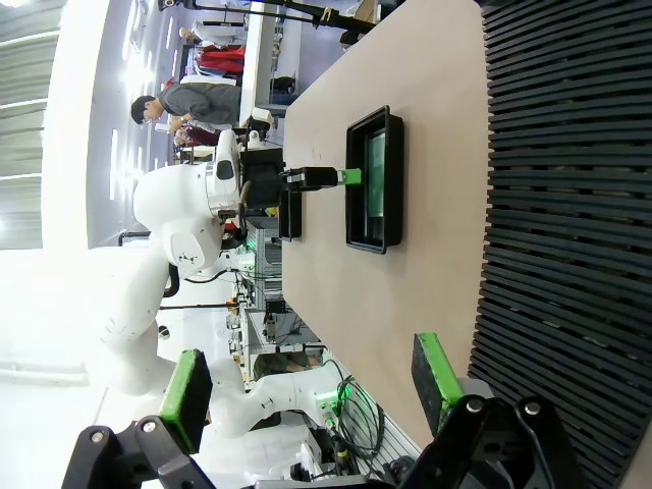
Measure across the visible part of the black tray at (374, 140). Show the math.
Real span ≈ 19.0 cm
Edge pixels: (374, 112), (374, 252)
Span in the image = 252 - 112 = 140 px
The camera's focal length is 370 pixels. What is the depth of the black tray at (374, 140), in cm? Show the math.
Depth = focal length · real span / span in the image = 370 · 19.0 / 140 = 50.2 cm
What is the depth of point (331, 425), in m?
1.035
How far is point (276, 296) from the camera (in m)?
2.858
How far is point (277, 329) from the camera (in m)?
3.476
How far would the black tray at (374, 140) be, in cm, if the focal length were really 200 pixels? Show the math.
Depth = focal length · real span / span in the image = 200 · 19.0 / 140 = 27.1 cm
